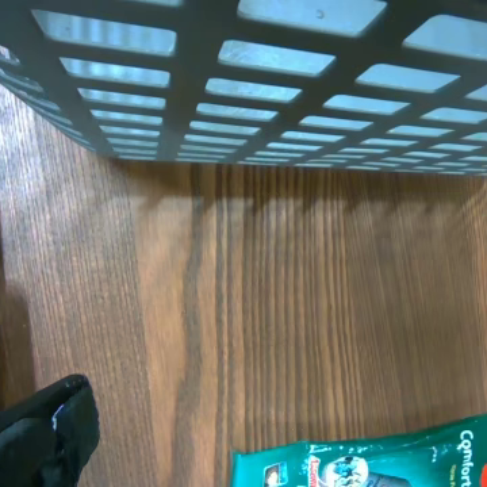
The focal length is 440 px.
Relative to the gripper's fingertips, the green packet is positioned 12 cm to the right, 23 cm down and 17 cm forward.
